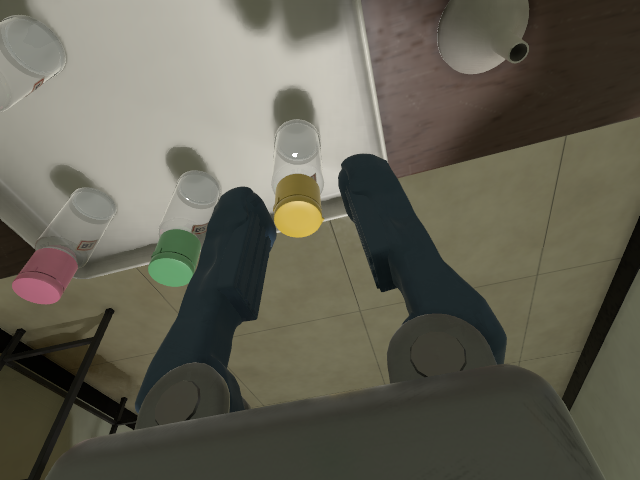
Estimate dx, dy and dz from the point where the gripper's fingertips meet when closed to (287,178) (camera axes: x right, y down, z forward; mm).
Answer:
(-12, -19, 69)

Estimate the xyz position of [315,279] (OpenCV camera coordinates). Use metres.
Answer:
(-0.019, 0.169, 1.560)

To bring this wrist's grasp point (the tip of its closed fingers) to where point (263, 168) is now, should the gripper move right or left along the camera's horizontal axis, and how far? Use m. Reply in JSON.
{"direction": "left", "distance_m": 0.035}

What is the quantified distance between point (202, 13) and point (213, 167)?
95mm

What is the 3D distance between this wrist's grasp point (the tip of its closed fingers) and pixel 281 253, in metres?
1.332

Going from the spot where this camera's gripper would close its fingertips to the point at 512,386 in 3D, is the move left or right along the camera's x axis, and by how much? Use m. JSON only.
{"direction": "right", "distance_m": 0.028}

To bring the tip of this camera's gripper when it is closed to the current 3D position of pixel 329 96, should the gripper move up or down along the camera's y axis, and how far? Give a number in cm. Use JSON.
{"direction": "up", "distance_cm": 7.6}

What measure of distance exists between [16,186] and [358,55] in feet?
0.830

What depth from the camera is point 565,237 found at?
1.461m

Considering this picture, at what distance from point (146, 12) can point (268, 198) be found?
0.134 meters

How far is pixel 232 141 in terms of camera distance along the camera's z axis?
9.63 inches

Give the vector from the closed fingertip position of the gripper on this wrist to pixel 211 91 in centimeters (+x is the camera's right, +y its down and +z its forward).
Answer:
(-6.1, -7.7, 9.9)

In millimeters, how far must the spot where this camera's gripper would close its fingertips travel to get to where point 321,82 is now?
129

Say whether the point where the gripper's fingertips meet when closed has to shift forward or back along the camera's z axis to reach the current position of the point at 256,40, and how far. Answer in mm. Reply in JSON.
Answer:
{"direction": "forward", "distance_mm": 82}

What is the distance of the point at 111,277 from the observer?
1.490 m

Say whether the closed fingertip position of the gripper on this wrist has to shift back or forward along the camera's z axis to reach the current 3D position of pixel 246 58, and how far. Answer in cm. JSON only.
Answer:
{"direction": "forward", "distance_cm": 8.8}

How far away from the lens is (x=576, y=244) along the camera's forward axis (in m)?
1.492

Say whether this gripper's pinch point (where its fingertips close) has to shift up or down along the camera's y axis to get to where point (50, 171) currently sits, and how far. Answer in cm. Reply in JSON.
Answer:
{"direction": "up", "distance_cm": 3.4}

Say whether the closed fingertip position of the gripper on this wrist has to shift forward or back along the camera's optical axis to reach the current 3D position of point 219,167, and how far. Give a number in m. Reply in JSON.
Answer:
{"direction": "forward", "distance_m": 0.135}

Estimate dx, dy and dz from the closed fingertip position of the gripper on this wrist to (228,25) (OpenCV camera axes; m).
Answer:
(-0.045, -0.103, 0.076)
